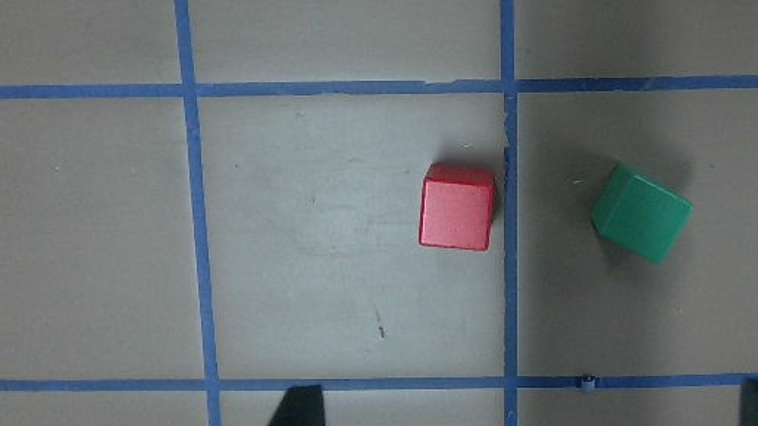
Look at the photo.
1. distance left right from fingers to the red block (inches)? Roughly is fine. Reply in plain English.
That's 1 inch to the left.
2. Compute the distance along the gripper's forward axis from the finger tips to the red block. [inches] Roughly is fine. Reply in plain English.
Looks like 12 inches.
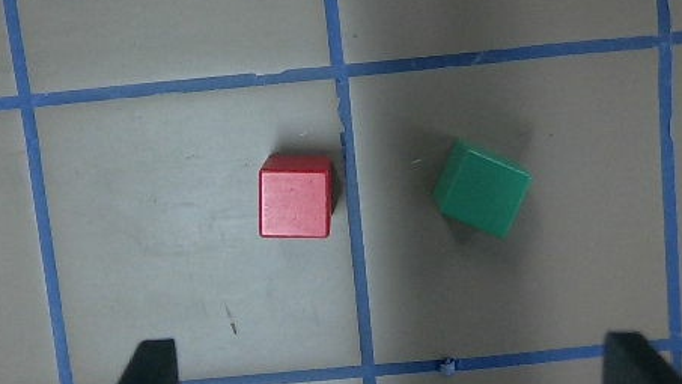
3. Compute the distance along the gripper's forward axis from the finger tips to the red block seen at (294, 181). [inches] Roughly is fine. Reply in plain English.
Looks like 13 inches.
